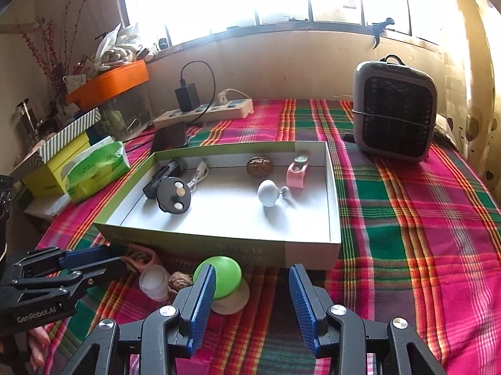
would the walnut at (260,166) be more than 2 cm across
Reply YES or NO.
YES
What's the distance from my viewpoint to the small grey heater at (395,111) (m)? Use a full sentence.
The distance between the lens and the small grey heater at (395,111) is 0.195 m.
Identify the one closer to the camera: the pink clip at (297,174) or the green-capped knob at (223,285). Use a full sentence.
Of the pink clip at (297,174) and the green-capped knob at (223,285), the shallower in depth is the green-capped knob.
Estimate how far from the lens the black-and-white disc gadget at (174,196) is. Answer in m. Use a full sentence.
Measured from the camera, the black-and-white disc gadget at (174,196) is 0.222 m away.
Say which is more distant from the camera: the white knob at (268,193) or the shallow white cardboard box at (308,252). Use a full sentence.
Of the white knob at (268,193) and the shallow white cardboard box at (308,252), the one sitting further away is the white knob.
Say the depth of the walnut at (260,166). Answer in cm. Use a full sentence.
The walnut at (260,166) lies at roughly 23.3 cm from the camera.
